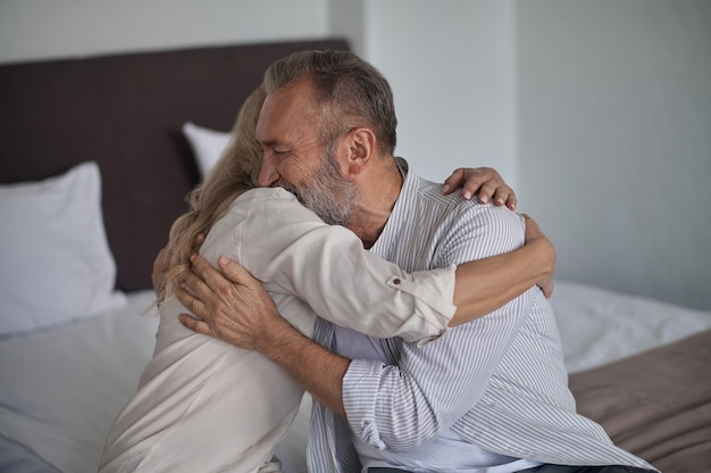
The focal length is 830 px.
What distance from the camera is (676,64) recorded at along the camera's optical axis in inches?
125

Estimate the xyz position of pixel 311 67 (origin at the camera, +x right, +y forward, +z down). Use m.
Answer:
(-0.08, 1.62, -0.33)

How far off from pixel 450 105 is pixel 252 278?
2.62 meters

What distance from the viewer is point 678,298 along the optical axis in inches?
130

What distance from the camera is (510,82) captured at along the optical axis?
4.05 m

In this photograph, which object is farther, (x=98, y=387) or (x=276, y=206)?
(x=98, y=387)

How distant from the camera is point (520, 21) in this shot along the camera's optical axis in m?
3.98

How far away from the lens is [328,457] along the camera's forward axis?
1546 millimetres

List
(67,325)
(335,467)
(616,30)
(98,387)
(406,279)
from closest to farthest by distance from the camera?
(406,279)
(335,467)
(98,387)
(67,325)
(616,30)

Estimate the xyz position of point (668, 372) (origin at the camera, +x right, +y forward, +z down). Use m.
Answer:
(0.79, 2.10, 0.34)

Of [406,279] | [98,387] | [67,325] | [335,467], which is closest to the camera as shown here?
[406,279]

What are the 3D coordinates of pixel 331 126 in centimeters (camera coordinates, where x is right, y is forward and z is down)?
(-5, 161, -21)

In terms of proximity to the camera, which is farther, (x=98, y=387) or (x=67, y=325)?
(x=67, y=325)

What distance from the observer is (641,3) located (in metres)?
3.32

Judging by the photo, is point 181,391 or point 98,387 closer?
point 181,391

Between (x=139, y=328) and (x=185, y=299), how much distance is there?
46.9 inches

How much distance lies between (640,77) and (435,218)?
2.16 metres

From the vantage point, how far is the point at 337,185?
162cm

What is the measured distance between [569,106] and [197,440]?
2806mm

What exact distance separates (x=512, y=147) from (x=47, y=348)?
247 centimetres

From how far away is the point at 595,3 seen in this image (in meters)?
3.53

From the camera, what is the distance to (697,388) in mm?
1982

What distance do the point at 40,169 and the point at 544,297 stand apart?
2.02 m
